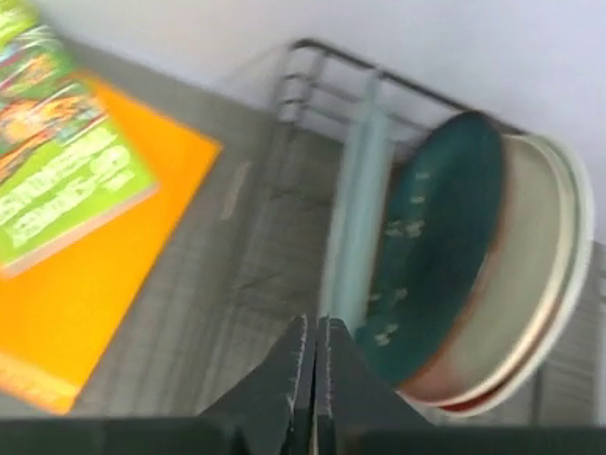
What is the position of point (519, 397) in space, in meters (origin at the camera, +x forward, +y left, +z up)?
(0.561, -0.204, -0.160)

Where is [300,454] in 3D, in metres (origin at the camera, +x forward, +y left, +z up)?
(0.071, 0.000, -0.027)

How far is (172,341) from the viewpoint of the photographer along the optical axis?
0.481 meters

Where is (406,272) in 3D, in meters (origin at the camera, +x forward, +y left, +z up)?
(0.491, -0.084, -0.037)

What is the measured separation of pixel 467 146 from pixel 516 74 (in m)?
0.065

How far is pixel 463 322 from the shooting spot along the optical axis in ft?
1.207

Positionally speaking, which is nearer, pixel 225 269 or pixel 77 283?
pixel 77 283

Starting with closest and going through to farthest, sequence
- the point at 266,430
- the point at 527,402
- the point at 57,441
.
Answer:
the point at 57,441 < the point at 266,430 < the point at 527,402

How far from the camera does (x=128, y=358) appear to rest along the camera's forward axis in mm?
467

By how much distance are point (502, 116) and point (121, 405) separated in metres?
0.377

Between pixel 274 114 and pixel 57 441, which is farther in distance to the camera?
pixel 274 114

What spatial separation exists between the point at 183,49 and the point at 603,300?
0.499 m

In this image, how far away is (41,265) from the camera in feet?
1.506

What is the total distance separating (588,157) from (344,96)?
21.9cm

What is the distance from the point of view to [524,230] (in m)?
0.406

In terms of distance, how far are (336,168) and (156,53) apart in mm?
187

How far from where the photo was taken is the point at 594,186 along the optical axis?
562mm

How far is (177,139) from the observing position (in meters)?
0.533

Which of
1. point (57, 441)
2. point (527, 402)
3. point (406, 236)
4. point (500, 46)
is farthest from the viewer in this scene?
point (527, 402)

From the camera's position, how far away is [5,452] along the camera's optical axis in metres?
0.033

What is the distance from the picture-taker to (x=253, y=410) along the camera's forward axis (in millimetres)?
84

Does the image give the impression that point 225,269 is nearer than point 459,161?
No

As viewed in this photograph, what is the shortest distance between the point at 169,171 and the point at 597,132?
1.162ft
